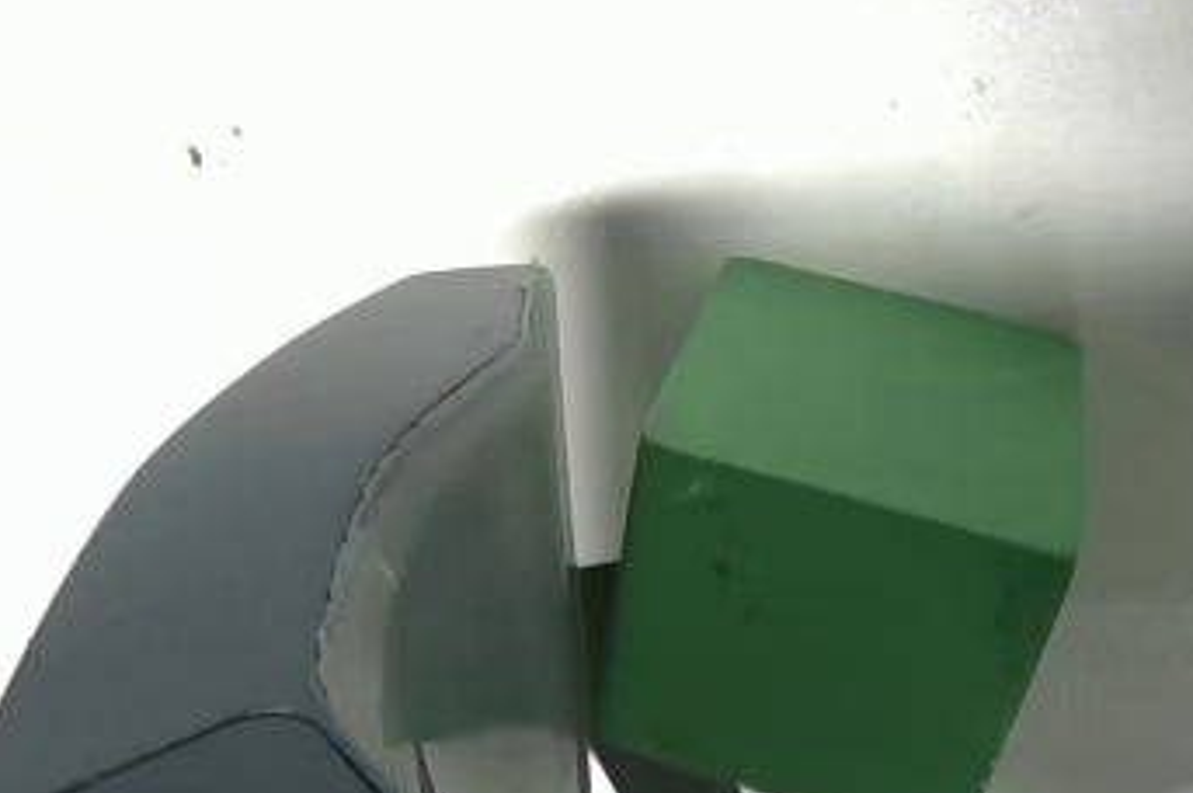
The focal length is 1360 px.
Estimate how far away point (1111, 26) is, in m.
0.129
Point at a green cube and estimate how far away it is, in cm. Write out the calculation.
Location: (843, 537)
Edges: (630, 498), (1063, 601)
Apparent span = √((1063 - 630)² + (601 - 498)²) = 445 px
True span ≈ 3.9 cm
Depth = focal length · true span / apparent span = 1360 · 3.9 / 445 = 11.9 cm
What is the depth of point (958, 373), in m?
0.138
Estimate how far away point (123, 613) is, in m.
0.083
